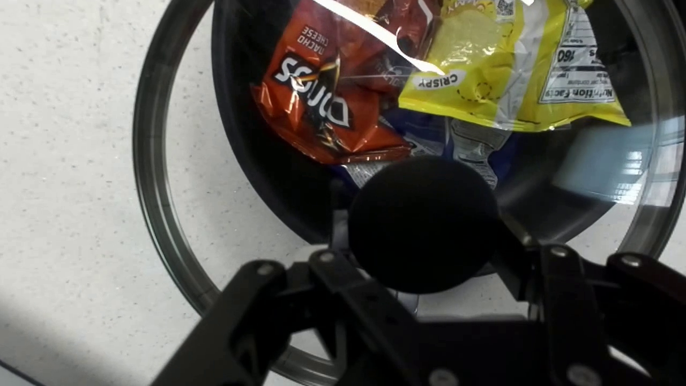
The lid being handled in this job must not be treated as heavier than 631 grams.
### what is distance of the yellow chip bag located at (483,80) to the camera
Answer in a sentence.
From the lens, the yellow chip bag located at (483,80) is about 19.3 centimetres away.

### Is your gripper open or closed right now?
It is partly open, with its fingers apart around the black knob.

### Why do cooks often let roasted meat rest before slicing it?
So it keeps its juices

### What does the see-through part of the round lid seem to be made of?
Clear glass

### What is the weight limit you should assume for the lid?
631 grams

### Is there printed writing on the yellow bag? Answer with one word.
Yes

